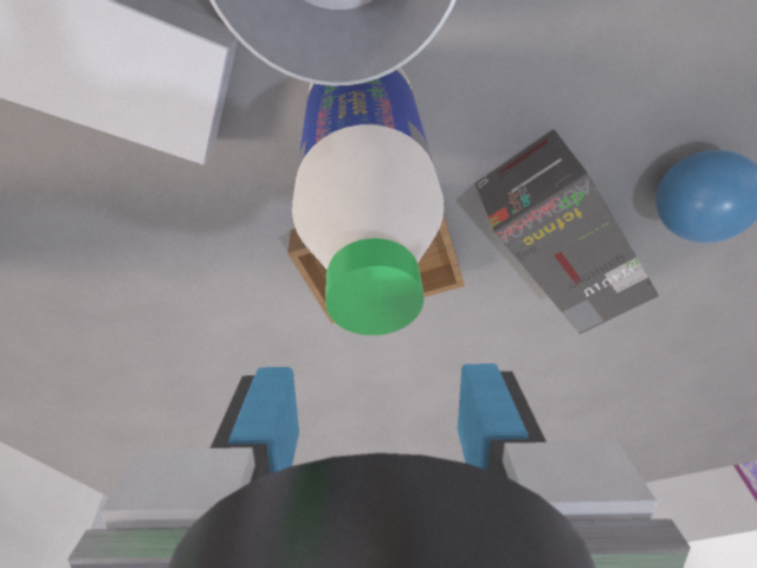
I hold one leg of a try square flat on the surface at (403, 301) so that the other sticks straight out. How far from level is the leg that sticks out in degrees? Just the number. 90
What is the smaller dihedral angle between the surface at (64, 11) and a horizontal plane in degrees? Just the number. 0
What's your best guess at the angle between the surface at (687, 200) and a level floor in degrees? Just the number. 63
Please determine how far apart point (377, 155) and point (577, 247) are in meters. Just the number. 0.160
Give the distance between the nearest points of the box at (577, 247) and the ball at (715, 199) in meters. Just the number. 0.024
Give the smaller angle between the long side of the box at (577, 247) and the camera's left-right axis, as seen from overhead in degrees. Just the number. 50
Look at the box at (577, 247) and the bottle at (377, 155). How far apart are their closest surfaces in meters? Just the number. 0.059
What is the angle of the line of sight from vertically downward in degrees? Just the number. 43
